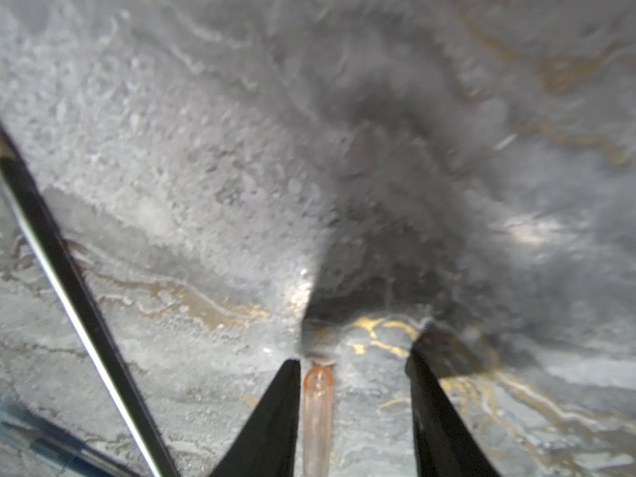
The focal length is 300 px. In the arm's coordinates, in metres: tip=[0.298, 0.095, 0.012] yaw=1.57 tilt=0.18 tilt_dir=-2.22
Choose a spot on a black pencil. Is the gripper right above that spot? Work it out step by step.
Black pencil: at (70, 284)
Where the gripper would land: (362, 366)
Error right in the picture: about -0.101 m
Error up in the picture: about 0.021 m
Picture right, in the arm's axes = (cos(yaw), sin(yaw)) = (cos(1.57), sin(1.57)) = (0.001, 1.000)
Picture up, in the arm's axes = (-sin(yaw), cos(yaw)) = (-1.000, 0.001)
Move = error right * picture right + error up * picture up = -0.101 * (0.001, 1.000) + 0.021 * (-1.000, 0.001) = (-0.021, -0.101) m
Goal = tip + move = (0.298, 0.095) + (-0.021, -0.101) = (0.277, -0.006) m
Length of the move = sqrt((-0.021)^2 + (-0.101)^2) = 0.103 m
Lined up (within 0.02 m)? 0.103 >= 0.02, so no
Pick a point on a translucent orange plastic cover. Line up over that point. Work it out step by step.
Translucent orange plastic cover: at (317, 411)
Where the gripper would land: (362, 366)
Error right in the picture: about -0.017 m
Error up in the picture: about -0.023 m
Picture right, in the arm's axes = (cos(yaw), sin(yaw)) = (cos(1.57), sin(1.57)) = (0.001, 1.000)
Picture up, in the arm's axes = (-sin(yaw), cos(yaw)) = (-1.000, 0.001)
Move = error right * picture right + error up * picture up = -0.017 * (0.001, 1.000) + (-0.023) * (-1.000, 0.001) = (0.023, -0.017) m
Goal = tip + move = (0.298, 0.095) + (0.023, -0.017) = (0.321, 0.078) m
Length of the move = sqrt(0.023^2 + (-0.017)^2) = 0.029 m
Lined up to begin with (within 0.02 m)? 0.029 >= 0.02, so no
